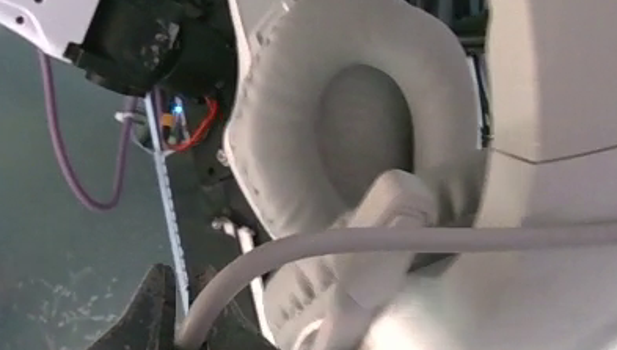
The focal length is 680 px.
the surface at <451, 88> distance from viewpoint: 25.6 cm
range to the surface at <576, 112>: 11.9 cm
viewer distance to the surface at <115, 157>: 62.8 cm
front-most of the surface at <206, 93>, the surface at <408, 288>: The surface at <408, 288>
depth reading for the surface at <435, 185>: 14.7 cm
